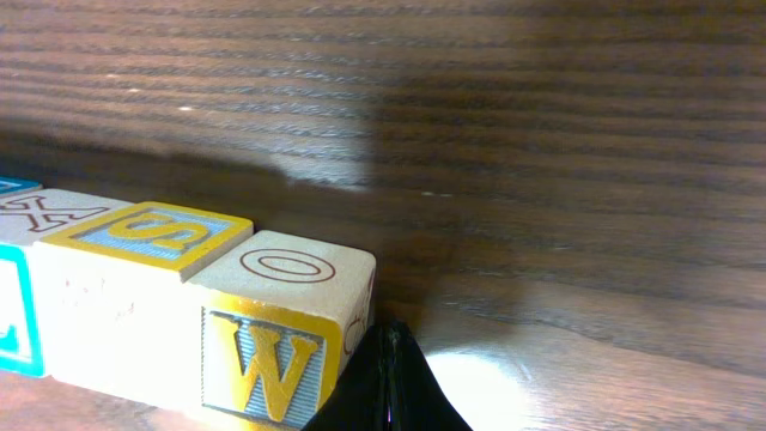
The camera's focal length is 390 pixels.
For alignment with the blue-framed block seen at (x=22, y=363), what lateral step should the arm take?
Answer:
7.3 cm to the left
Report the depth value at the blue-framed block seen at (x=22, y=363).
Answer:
7.9 cm
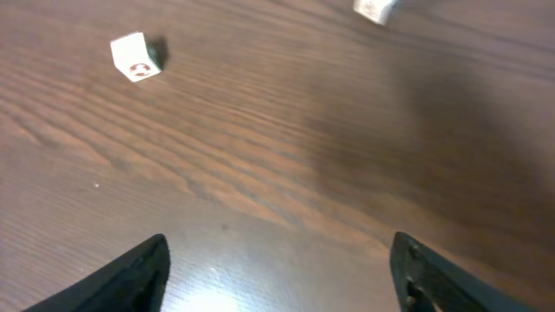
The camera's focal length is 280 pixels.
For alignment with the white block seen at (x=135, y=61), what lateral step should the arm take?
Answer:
13.0 cm to the left
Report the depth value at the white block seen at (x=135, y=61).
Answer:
26.0 cm
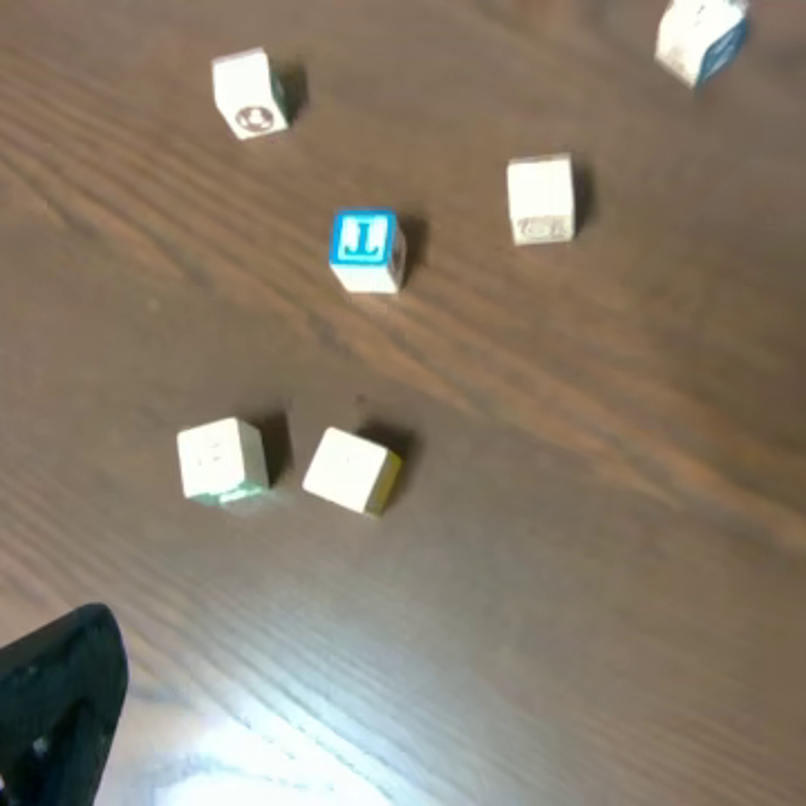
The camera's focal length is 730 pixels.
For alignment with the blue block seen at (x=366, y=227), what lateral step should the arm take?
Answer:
5.2 cm to the left
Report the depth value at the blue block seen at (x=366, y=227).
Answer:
35.1 cm
